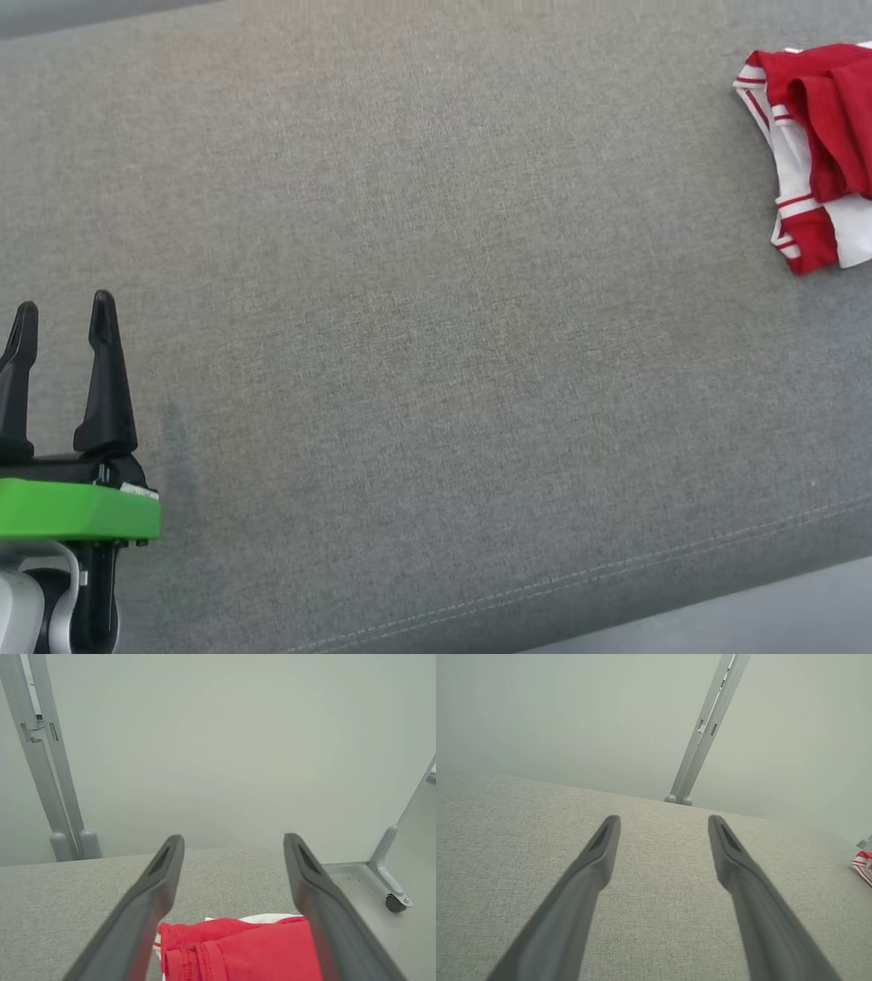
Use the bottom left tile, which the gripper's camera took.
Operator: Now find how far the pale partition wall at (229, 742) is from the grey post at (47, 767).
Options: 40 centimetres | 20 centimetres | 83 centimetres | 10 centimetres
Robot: 40 centimetres
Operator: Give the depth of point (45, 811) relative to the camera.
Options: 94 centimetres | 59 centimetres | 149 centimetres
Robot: 59 centimetres
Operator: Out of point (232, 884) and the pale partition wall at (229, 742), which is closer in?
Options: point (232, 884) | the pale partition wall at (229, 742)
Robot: point (232, 884)
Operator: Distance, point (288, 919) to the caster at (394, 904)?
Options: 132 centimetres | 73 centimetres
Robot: 73 centimetres
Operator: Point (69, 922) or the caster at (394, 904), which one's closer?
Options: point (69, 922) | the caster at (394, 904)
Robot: point (69, 922)
